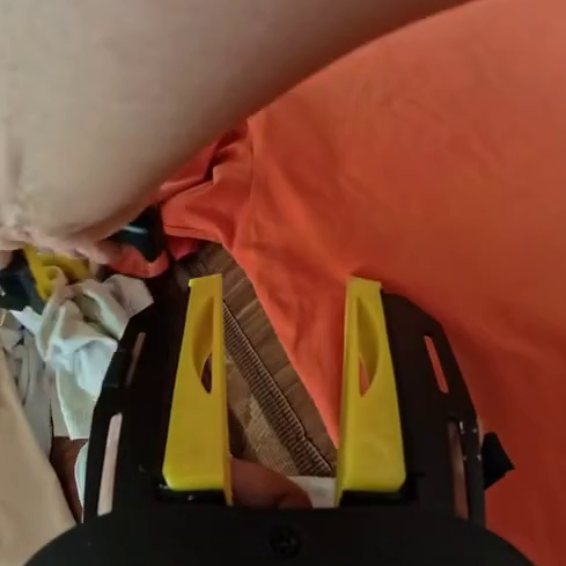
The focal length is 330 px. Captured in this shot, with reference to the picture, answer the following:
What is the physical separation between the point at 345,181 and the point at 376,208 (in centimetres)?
4.2

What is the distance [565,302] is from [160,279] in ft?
1.156

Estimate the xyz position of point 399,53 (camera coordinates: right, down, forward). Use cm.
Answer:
(13.7, -26.9, 31.4)

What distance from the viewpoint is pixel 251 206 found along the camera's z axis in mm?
284

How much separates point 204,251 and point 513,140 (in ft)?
0.986

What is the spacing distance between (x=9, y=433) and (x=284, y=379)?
363 millimetres

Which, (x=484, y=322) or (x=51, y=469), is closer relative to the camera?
(x=484, y=322)

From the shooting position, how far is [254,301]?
0.271m

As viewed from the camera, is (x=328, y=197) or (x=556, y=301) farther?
(x=328, y=197)

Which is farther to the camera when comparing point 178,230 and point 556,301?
point 178,230

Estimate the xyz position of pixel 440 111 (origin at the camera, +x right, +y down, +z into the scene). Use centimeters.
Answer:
(14.5, -15.8, 25.8)

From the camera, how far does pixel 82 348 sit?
263 millimetres

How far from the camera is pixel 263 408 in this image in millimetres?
227

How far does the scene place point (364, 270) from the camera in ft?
0.726

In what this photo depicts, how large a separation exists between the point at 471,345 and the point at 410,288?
2.13 inches

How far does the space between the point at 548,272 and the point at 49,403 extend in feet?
1.766

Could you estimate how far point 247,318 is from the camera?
0.267 m

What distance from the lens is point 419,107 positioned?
270mm

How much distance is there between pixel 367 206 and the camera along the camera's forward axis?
9.70 inches

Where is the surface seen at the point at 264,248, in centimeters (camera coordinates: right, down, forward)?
(-1.5, -2.8, 26.6)

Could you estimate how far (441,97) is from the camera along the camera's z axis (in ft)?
0.865
